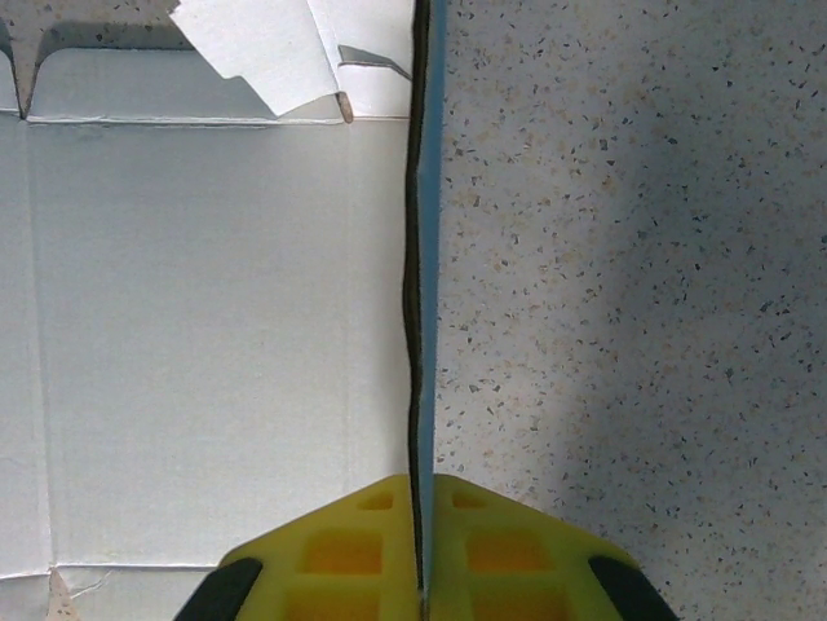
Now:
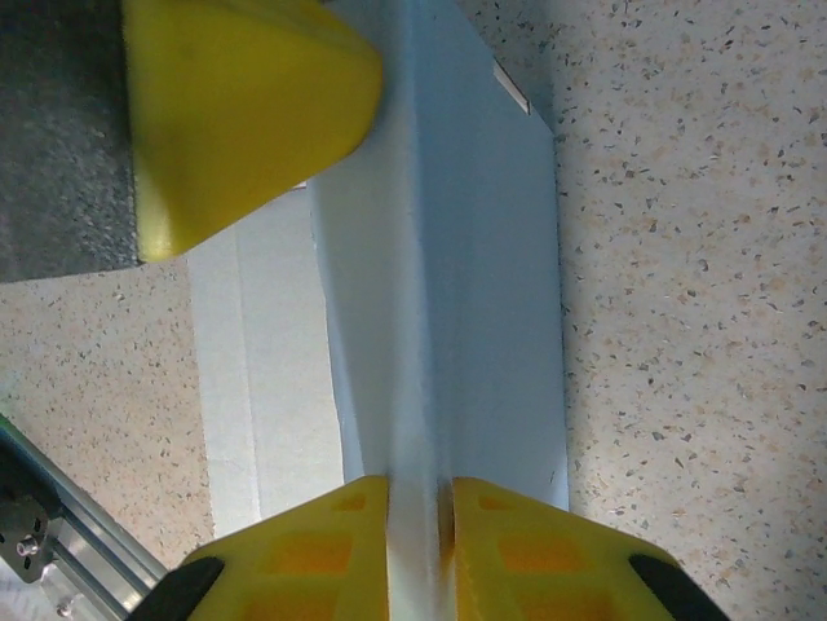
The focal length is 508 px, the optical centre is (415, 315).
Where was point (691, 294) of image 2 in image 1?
[505, 263]
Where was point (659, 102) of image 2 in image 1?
[486, 91]
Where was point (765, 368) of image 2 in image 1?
[556, 326]
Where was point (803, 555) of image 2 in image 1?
[575, 475]
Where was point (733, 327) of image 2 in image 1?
[534, 293]
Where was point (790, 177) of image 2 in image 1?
[578, 172]
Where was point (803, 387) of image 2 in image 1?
[580, 342]
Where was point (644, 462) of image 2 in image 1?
[462, 413]
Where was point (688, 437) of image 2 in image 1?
[497, 388]
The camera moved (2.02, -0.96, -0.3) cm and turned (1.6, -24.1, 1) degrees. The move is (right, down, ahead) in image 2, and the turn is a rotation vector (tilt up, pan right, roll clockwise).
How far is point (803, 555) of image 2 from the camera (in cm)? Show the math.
In image 1: (575, 475)
Lens distortion: small
Without the rotation = (575, 475) rotated by (-1.6, 24.1, -1) degrees = (874, 532)
Disparity in x = 874 − 803 = 71 px
Pixels from centre = 874 − 415 = 459 px
Depth = (focal length × move right − pixels from centre × move ahead) ÷ disparity = (508 × 2.02 − 459 × (-0.3)) ÷ 71 = (1026.16 − (-137.7)) ÷ 71 = 1163.86 ÷ 71 = 16.4 cm
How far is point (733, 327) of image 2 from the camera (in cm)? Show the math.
In image 1: (534, 293)
Lens distortion: small
Without the rotation = (534, 293) rotated by (-1.6, 24.1, -1) degrees = (801, 299)
Disparity in x = 801 − 733 = 68 px
Pixels from centre = 801 − 415 = 386 px
Depth = (focal length × move right − pixels from centre × move ahead) ÷ disparity = (508 × 2.02 − 386 × (-0.3)) ÷ 68 = (1026.16 − (-115.8)) ÷ 68 = 1141.96 ÷ 68 = 16.8 cm
